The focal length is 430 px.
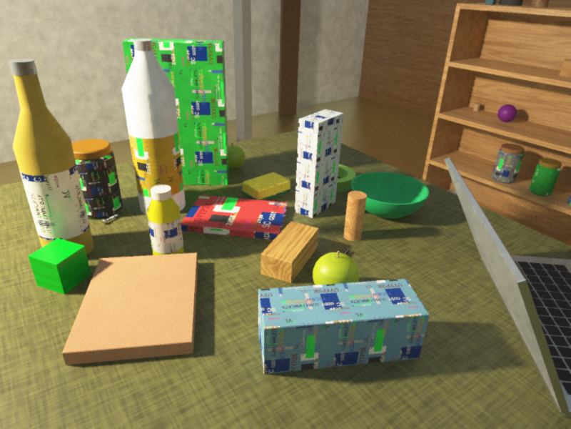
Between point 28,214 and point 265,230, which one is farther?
point 28,214

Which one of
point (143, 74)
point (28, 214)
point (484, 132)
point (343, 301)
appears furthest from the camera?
point (484, 132)

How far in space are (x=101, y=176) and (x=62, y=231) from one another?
0.145m

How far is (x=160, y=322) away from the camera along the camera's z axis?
21.51 inches

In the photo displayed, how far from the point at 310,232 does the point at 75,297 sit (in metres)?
0.366

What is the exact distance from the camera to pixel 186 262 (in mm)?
662

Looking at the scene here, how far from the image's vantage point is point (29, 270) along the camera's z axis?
2.185 feet

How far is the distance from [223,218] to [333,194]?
0.769 ft

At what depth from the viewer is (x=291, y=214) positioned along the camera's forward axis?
847 mm

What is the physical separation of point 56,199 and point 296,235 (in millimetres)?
369

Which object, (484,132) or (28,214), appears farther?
(484,132)

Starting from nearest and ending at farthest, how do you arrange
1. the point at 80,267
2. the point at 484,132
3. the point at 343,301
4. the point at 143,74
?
the point at 343,301 → the point at 80,267 → the point at 143,74 → the point at 484,132

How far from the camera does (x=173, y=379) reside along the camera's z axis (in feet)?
1.623

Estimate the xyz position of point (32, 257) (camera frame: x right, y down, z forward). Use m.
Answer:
(-0.358, 0.060, 0.608)

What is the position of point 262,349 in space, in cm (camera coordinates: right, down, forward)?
(-2.8, 16.1, 51.2)

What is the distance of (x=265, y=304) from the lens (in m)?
0.505

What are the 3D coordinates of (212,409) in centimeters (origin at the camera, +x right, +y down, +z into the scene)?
(-7.9, 20.9, 46.2)

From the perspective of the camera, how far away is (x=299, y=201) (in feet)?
2.753

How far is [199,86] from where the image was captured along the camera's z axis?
0.852 meters

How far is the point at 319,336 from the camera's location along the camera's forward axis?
1.601ft

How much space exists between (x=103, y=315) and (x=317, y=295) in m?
0.278

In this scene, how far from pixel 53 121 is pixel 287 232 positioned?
1.261ft
